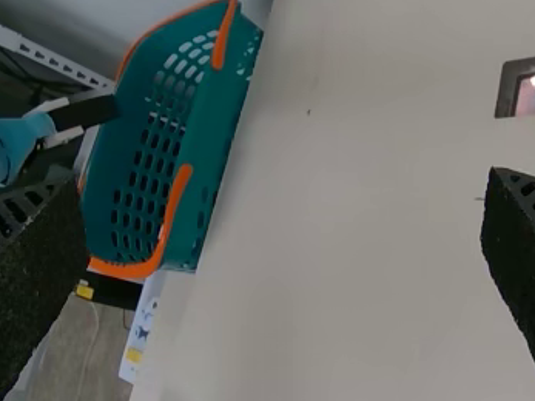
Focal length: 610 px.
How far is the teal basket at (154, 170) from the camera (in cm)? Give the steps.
Actual span ≈ 39.4 cm
Opposite edges: (124, 278), (202, 3)
Span in the image = √((202 - 124)² + (278 - 3)²) = 286 px
Depth = focal length · actual span / span in the image = 610 · 39.4 / 286 = 84.0 cm
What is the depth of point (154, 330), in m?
0.858
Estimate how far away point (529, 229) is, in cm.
9.9
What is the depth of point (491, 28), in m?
0.523
